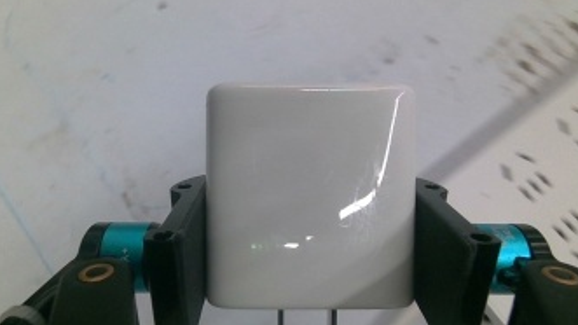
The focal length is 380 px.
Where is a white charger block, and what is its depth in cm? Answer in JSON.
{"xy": [309, 152], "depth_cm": 8.8}
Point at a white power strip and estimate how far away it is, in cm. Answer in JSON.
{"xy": [552, 179], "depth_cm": 19.3}
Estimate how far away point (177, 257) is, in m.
0.07
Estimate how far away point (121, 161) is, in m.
0.22
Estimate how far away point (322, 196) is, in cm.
8.8
